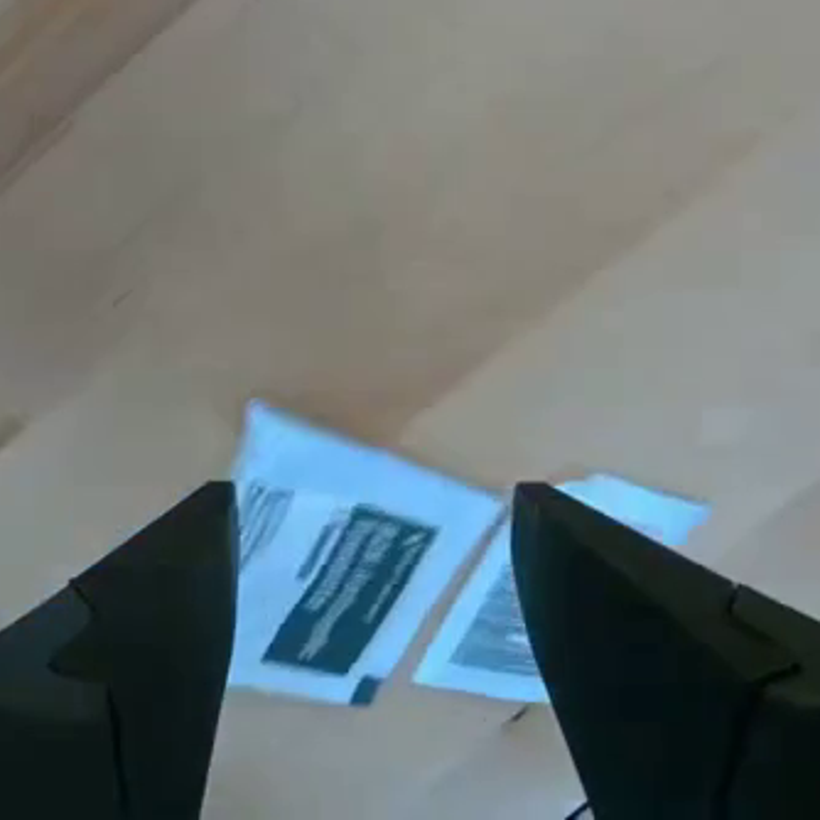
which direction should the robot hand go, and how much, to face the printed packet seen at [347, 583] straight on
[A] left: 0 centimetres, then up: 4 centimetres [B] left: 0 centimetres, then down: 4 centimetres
B
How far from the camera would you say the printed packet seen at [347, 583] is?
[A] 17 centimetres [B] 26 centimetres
A
